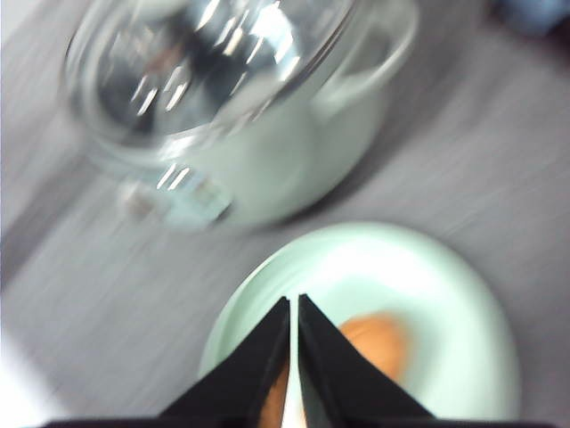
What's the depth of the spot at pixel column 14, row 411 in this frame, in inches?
14.4 in
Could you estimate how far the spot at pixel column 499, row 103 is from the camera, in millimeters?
340 mm
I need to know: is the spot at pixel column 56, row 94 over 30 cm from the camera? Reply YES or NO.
YES
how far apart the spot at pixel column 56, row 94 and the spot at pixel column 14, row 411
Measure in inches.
16.1 in
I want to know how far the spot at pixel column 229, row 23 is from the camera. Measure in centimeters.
39.9 cm
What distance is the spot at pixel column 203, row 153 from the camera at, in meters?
0.253 m
